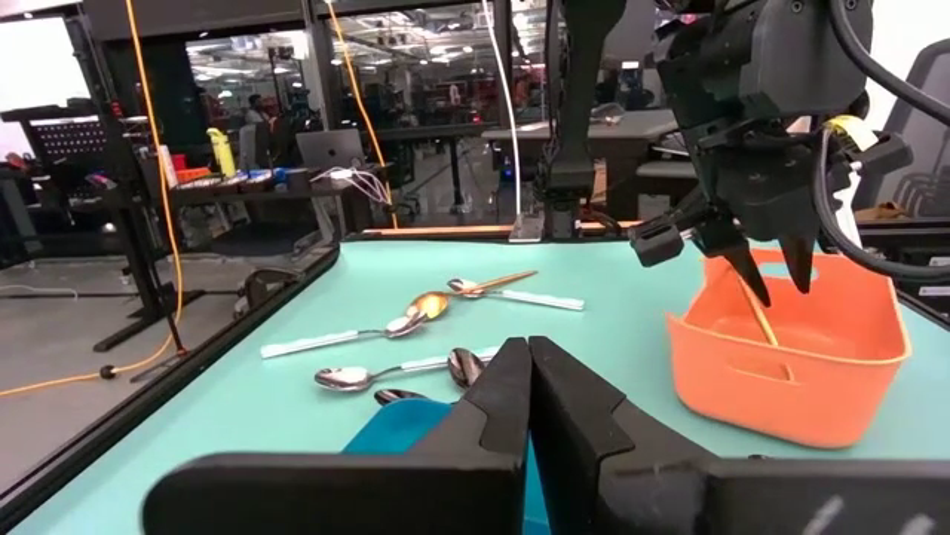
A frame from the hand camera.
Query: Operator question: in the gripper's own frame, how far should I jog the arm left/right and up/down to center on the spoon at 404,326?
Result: Left 9.2 cm; down 17.7 cm.
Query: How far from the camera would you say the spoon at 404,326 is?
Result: ~51.9 cm.
